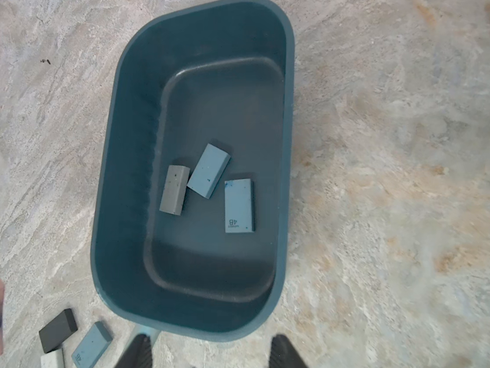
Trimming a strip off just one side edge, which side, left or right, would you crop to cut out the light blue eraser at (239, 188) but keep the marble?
left

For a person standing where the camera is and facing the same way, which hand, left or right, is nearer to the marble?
right

